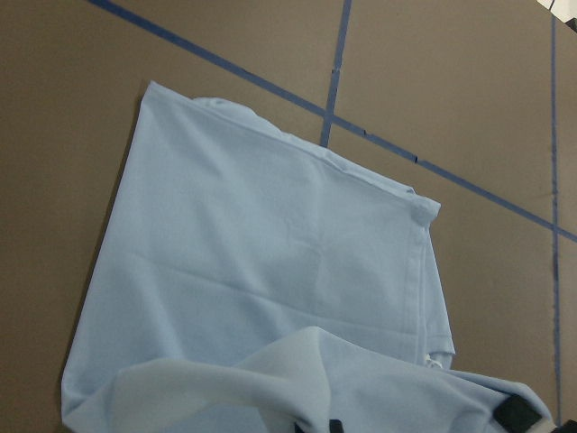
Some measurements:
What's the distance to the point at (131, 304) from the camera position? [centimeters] 33.3 cm.
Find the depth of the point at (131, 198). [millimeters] 346 mm.
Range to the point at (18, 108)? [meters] 0.318 m.
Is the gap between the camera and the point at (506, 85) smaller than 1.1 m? Yes.
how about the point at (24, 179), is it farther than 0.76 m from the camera No.
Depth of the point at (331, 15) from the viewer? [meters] 0.494 m.
